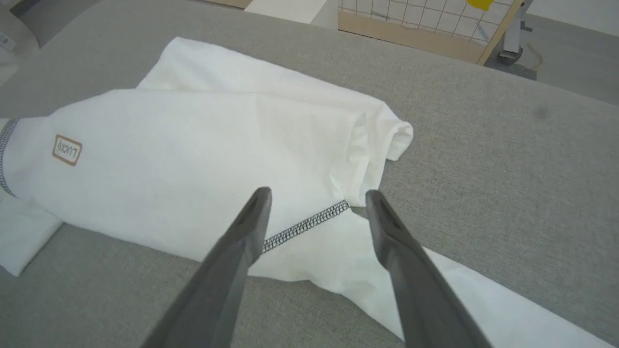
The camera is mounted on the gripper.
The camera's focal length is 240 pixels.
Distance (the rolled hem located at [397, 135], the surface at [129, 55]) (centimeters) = 35
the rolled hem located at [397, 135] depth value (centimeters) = 19
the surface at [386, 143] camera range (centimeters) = 18
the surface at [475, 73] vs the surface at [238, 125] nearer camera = surface at [238, 125]
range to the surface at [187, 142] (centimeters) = 18
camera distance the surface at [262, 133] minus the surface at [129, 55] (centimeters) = -12
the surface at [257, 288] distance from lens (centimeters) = 17
